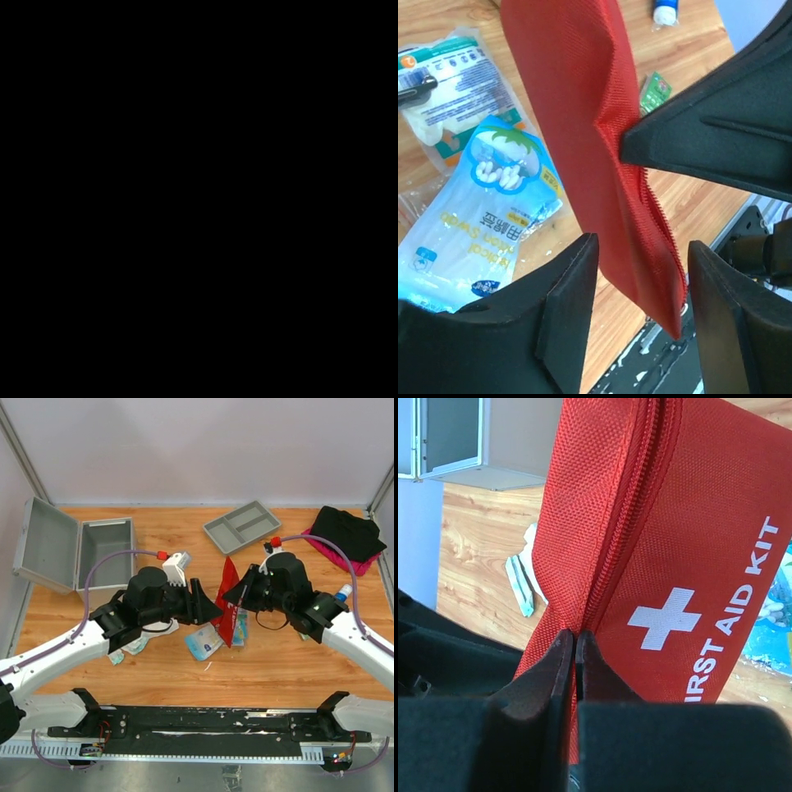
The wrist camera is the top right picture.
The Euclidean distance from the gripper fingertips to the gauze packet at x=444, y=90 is 234 mm.
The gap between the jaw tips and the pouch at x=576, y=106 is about 65 mm.
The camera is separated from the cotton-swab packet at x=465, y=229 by 267 mm.
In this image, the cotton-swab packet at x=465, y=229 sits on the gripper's left.
